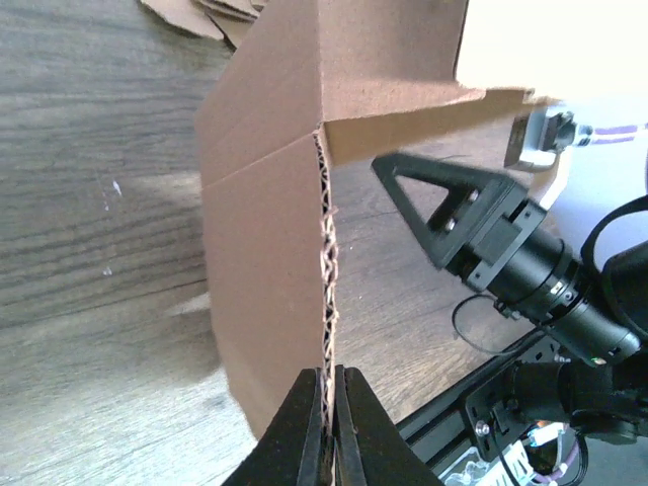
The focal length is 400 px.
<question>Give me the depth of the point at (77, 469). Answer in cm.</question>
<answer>23.7 cm</answer>
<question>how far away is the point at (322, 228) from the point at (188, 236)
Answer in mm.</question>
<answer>239 mm</answer>
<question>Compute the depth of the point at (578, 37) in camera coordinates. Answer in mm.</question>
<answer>74 mm</answer>
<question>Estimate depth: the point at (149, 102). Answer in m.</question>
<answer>0.324 m</answer>
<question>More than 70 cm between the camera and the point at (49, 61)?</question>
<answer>no</answer>
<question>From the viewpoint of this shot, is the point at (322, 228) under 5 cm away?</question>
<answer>no</answer>
